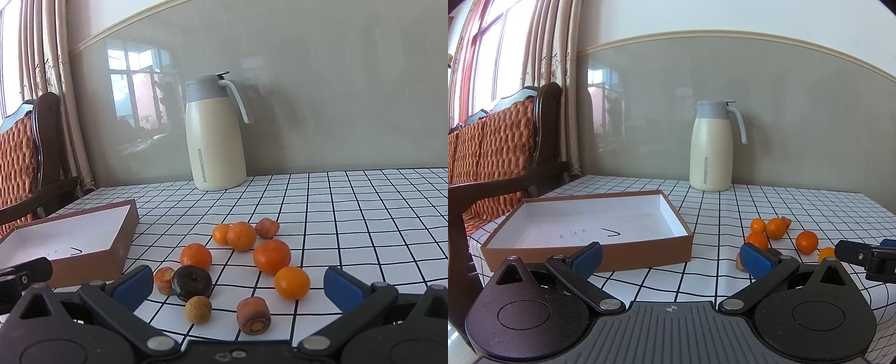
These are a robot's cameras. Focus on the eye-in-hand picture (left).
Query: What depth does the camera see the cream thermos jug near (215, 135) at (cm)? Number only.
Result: 59.4
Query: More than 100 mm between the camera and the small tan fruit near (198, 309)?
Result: yep
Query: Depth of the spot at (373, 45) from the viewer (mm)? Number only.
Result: 530
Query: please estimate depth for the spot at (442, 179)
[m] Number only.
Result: 0.448
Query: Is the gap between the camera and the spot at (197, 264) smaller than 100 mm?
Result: nope
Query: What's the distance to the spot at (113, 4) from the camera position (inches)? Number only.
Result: 28.9
